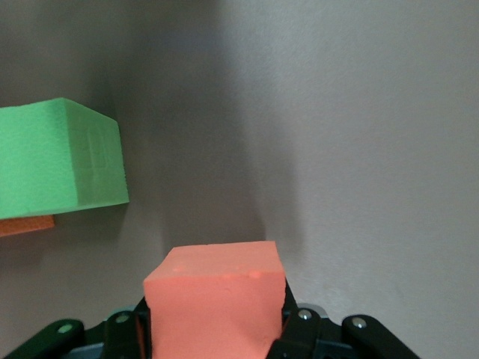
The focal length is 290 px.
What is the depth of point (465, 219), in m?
0.190
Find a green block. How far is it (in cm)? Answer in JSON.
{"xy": [62, 158], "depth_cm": 14.9}
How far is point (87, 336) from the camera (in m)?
0.108
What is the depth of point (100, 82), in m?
0.214
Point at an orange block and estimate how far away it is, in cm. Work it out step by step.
Location: (215, 295)
Edge pixels: (146, 300), (284, 300)
Size in pixels = 284 - 146 = 138 px
True size ≈ 5.9 cm
Depth = focal length × true size / size in pixels = 290 × 5.9 / 138 = 12.4 cm
